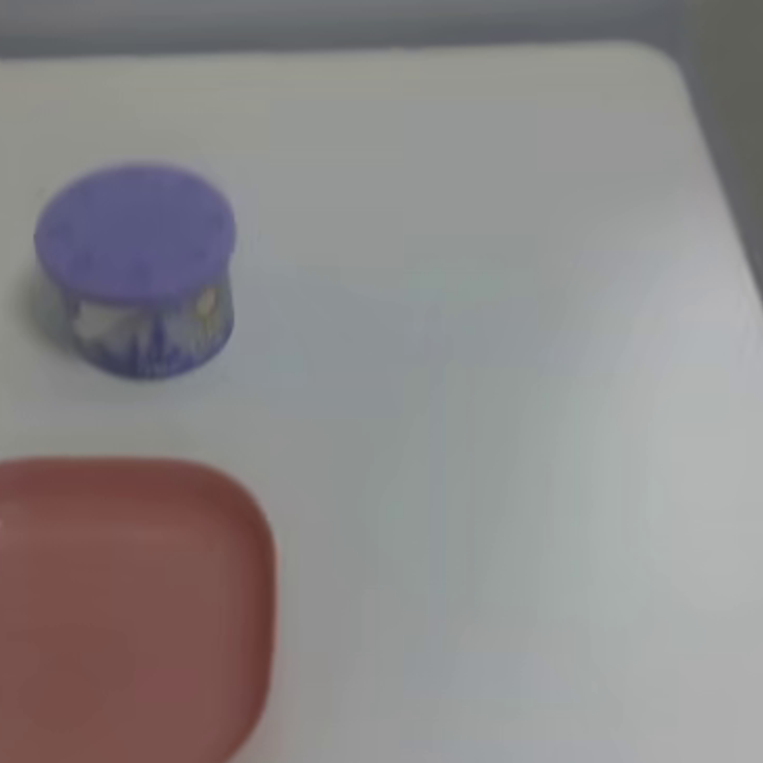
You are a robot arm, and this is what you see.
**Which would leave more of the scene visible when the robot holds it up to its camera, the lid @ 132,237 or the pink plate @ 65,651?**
the lid

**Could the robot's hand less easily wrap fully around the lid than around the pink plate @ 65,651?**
no

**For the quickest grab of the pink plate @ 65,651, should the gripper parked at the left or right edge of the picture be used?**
left

